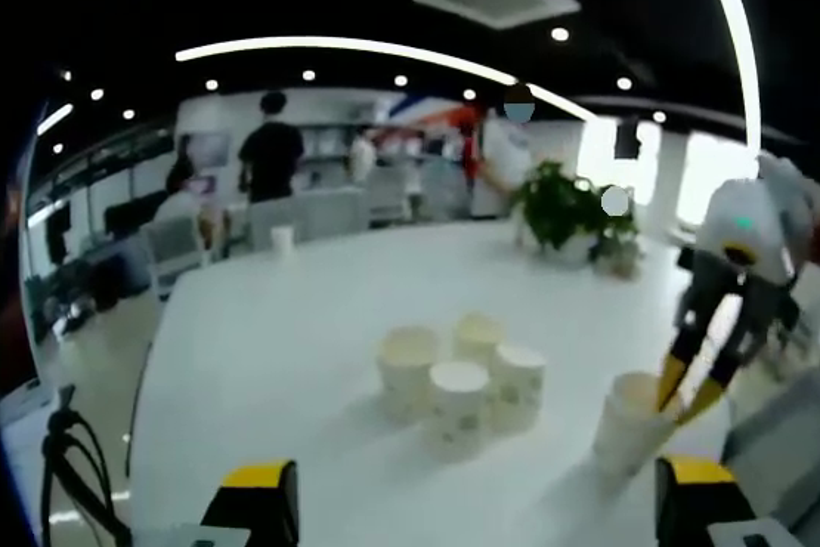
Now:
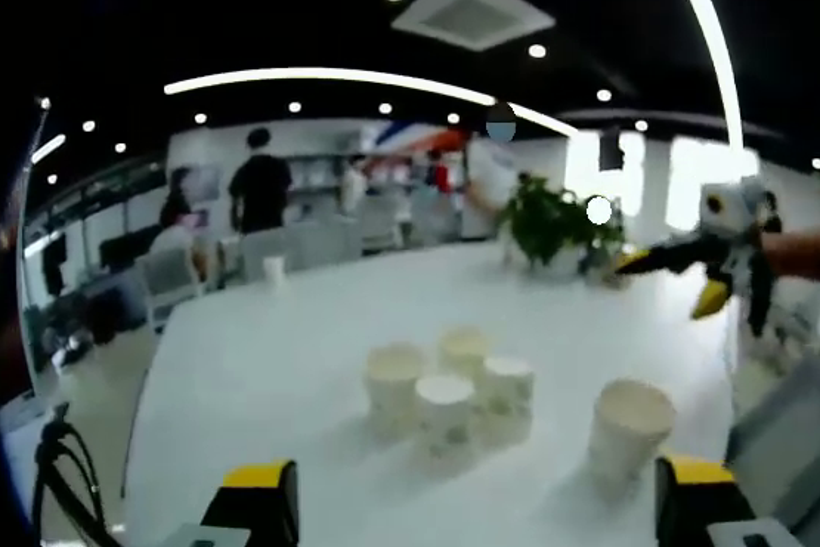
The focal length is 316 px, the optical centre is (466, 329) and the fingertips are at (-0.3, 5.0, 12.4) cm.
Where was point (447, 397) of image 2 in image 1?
[461, 386]
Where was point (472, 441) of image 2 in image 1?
[482, 427]
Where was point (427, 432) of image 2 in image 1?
[440, 417]
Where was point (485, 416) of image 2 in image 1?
[495, 403]
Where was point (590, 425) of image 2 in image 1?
[598, 419]
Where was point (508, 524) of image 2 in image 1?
[514, 512]
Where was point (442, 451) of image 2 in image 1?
[454, 437]
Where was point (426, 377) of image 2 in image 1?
[440, 364]
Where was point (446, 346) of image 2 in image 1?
[461, 333]
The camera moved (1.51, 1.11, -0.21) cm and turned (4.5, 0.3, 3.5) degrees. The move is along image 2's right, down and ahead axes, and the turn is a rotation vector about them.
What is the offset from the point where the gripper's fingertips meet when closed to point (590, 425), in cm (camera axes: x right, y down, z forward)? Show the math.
Match in image 1: (598, 419)
Lens distortion: too large to triangulate
Depth ~ 33.7 cm
Right of the camera ~ 14.4 cm
Down from the camera ~ 11.1 cm
From the fingertips = (right, down, depth) - fingertips = (14.4, 11.1, 33.7) - (-0.3, 5.0, 12.4) = (14.7, 6.1, 21.3) cm
Would the fingertips close on that exact spot? no
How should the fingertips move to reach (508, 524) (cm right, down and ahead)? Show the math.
Match in image 1: (514, 512)
Lens distortion: too large to triangulate
Depth ~ 22.3 cm
Right of the camera ~ 3.5 cm
Down from the camera ~ 16.0 cm
From the fingertips = (right, down, depth) - fingertips = (3.5, 16.0, 22.3) - (-0.3, 5.0, 12.4) = (3.8, 11.0, 9.9) cm
Would the fingertips close on that exact spot? no
